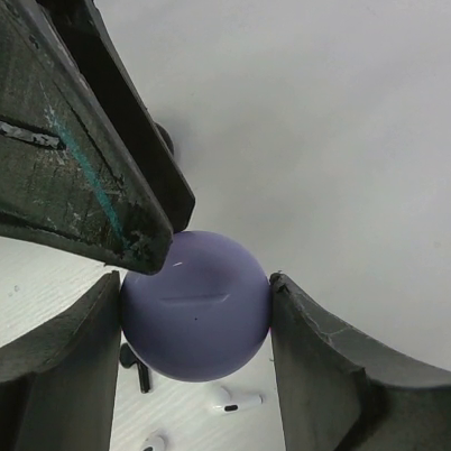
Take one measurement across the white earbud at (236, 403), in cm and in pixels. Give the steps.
True size ≈ 2.4 cm
Edges: (211, 398), (252, 407)
Apparent size = √((252 - 211)² + (407 - 398)²) = 42 px
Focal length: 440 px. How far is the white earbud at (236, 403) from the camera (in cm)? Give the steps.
Depth = focal length · true size / apparent size = 440 · 2.4 / 42 = 25.1 cm
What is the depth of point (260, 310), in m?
0.134
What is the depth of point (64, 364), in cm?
7.6
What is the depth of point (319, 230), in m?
0.278
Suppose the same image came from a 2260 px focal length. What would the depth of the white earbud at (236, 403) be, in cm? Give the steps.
Depth = focal length · true size / apparent size = 2260 · 2.4 / 42 = 129.1 cm
